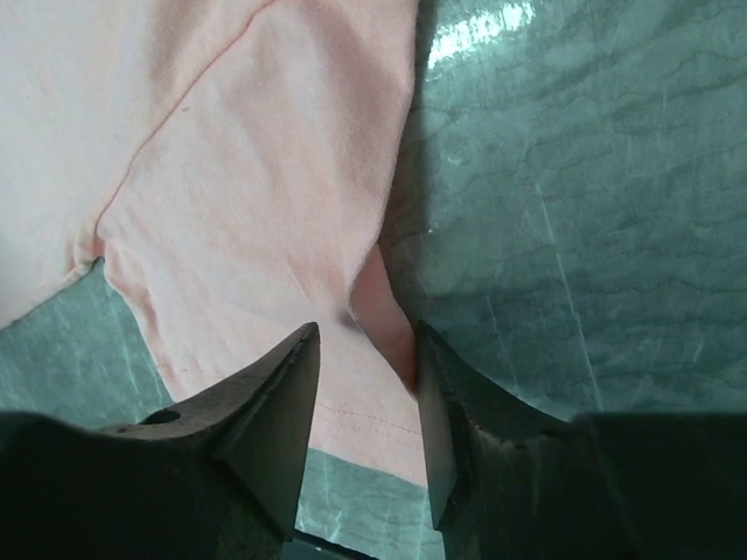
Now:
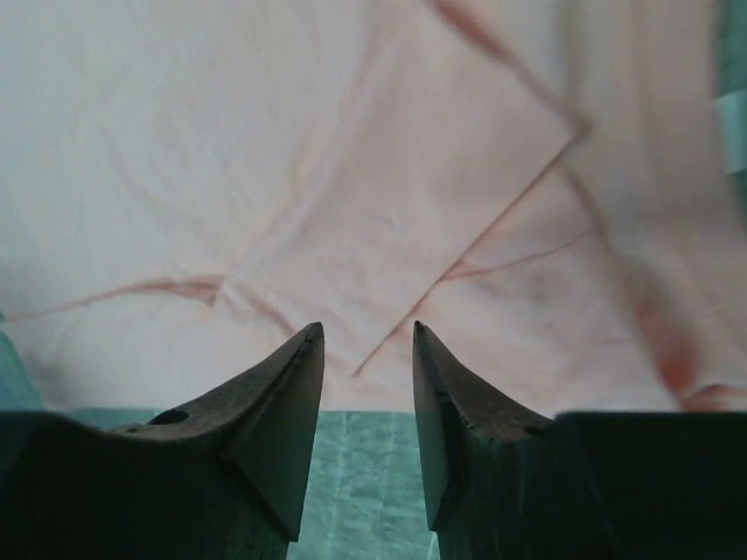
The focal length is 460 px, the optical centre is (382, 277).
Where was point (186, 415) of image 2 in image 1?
on the gripper
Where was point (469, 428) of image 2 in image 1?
on the gripper
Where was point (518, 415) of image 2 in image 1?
on the gripper
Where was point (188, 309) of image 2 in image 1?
out of view
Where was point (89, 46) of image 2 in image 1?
out of view
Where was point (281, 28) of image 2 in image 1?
out of view
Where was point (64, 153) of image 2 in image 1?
out of view
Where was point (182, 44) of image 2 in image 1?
out of view
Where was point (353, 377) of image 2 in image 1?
out of view
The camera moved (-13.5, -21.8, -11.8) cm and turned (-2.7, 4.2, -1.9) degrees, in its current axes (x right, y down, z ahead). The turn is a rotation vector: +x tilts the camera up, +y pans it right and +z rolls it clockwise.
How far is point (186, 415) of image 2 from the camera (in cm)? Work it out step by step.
In image 1: it moves with the camera, so can't triangulate
Estimated depth ≈ 7.6 cm
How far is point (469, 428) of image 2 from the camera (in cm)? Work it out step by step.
In image 1: it moves with the camera, so can't triangulate
Estimated depth ≈ 6.6 cm
